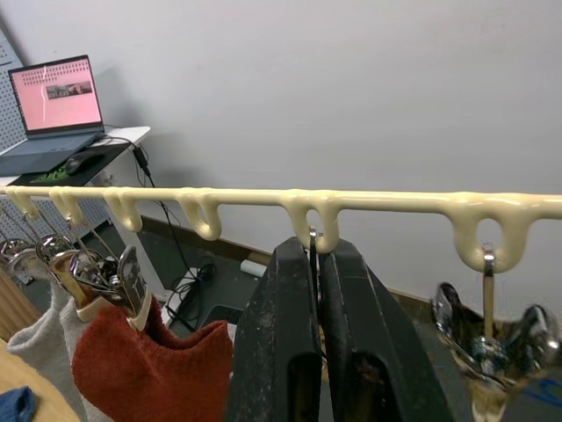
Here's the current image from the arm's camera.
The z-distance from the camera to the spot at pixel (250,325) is 0.065 m.
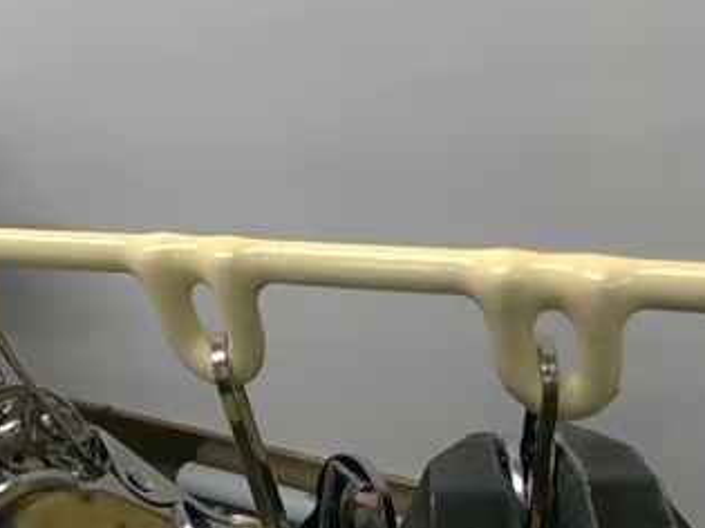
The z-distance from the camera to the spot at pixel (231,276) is 0.100 m.
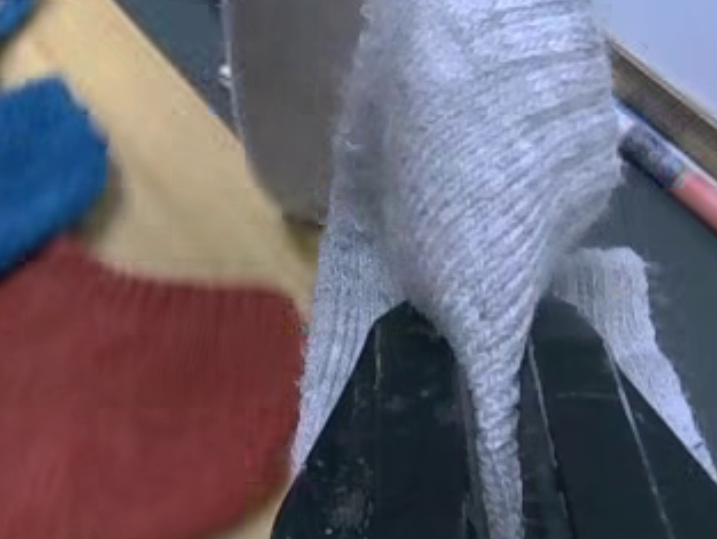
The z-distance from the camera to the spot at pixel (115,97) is 0.292 m.
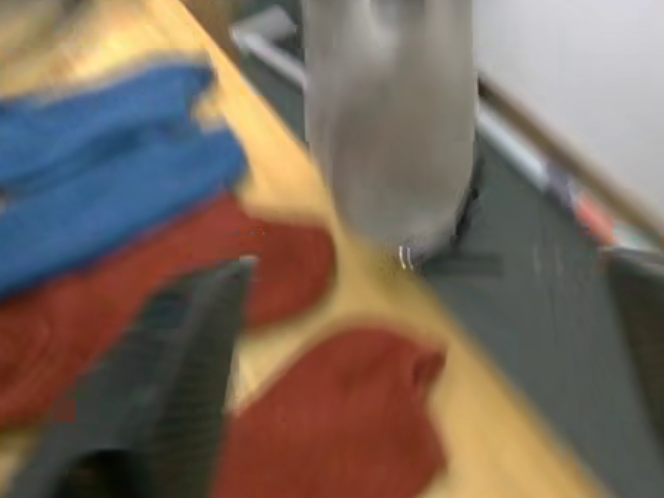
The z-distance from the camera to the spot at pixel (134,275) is 0.303 m.
